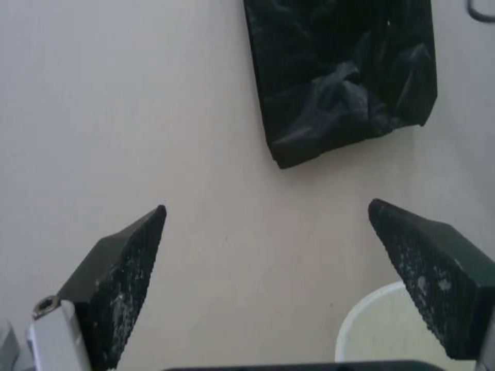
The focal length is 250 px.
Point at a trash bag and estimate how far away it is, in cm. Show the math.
Position in the image: (346, 68)
Endpoints: (257, 85), (435, 57)
Span in the image = √((435 − 257)² + (85 − 57)²) = 180 px
Real span ≈ 30.4 cm
Distance = focal length × real span ÷ span in the image = 250 × 30.4 ÷ 180 = 42.2 cm
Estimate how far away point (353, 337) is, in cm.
29.9
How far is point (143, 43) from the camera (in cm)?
43.5
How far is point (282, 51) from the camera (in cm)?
42.2
